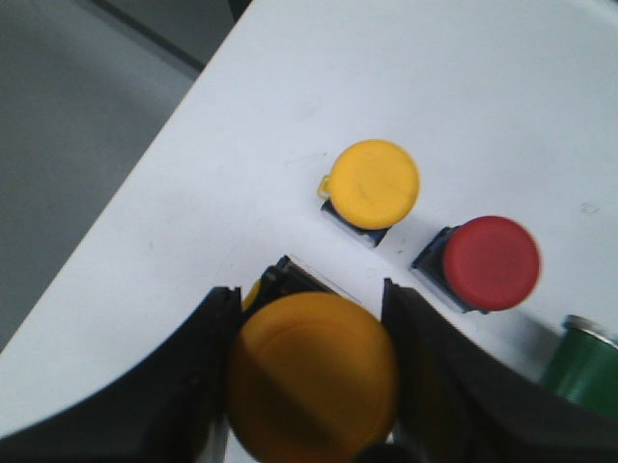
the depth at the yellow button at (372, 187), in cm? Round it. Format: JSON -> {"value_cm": 20}
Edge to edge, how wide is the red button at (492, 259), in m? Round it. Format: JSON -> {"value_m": 0.04}
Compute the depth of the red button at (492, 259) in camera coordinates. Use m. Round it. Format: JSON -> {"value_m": 0.19}
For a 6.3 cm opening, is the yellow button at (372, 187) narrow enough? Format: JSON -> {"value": true}
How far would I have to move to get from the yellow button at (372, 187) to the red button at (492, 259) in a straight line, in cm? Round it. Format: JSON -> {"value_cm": 6}
